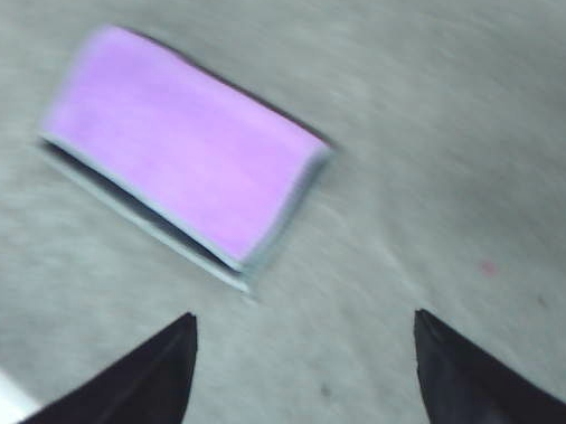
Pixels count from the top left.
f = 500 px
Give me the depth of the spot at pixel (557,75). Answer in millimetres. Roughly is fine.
Approximately 331 millimeters.

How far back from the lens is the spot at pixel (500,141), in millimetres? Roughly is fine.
About 334 millimeters.

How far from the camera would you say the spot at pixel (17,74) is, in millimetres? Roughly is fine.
465 millimeters, roughly.

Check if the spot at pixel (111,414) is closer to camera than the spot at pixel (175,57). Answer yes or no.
Yes.

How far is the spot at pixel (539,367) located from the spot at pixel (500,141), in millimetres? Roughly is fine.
roughly 145 millimeters

